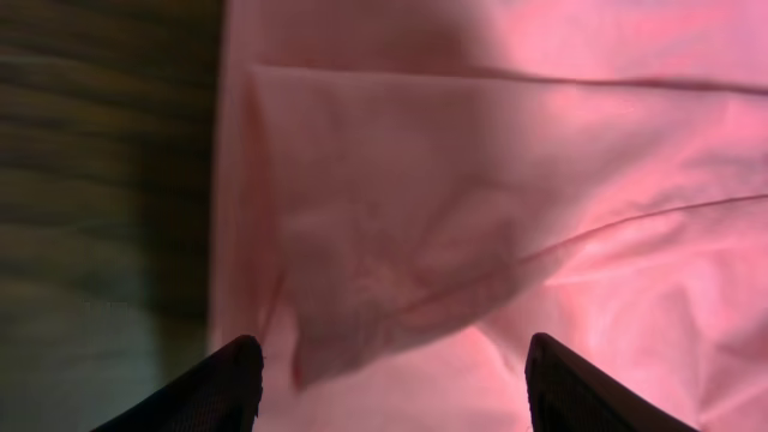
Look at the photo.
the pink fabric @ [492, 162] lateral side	right
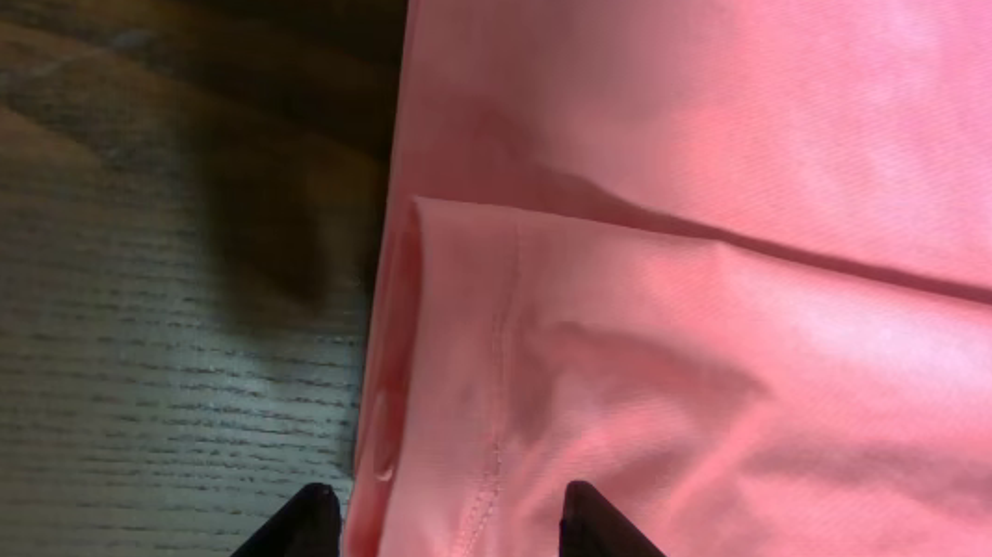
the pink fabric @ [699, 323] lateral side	right
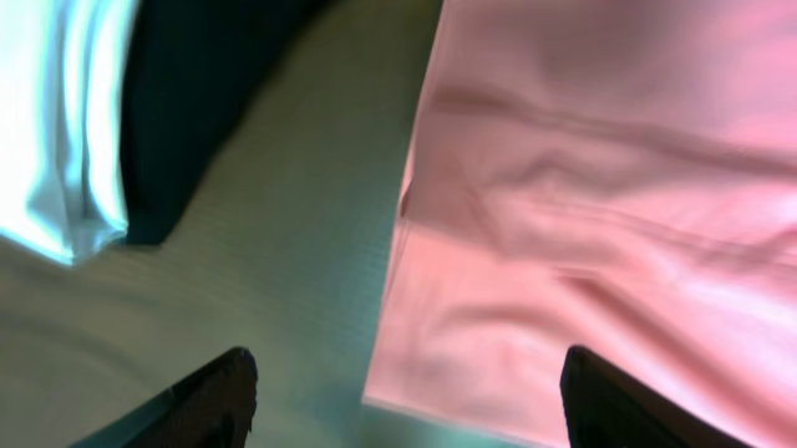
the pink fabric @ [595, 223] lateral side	right
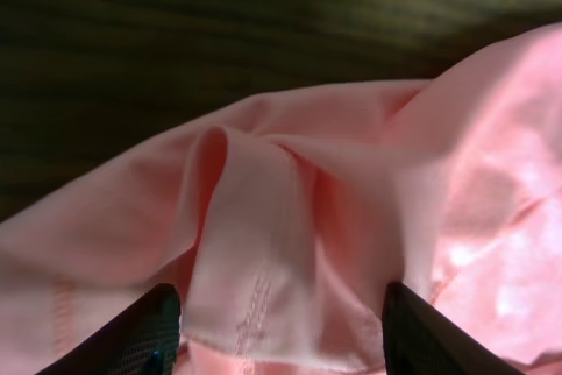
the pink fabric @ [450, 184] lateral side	right
